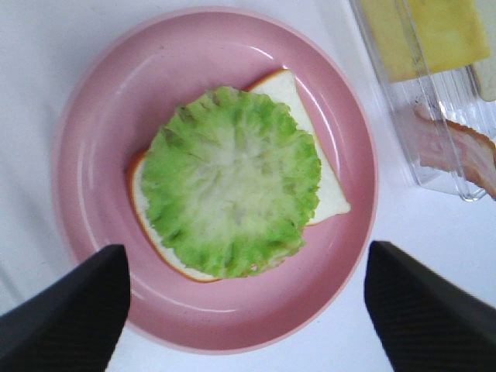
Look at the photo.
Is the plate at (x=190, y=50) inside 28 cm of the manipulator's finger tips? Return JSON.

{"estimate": true}

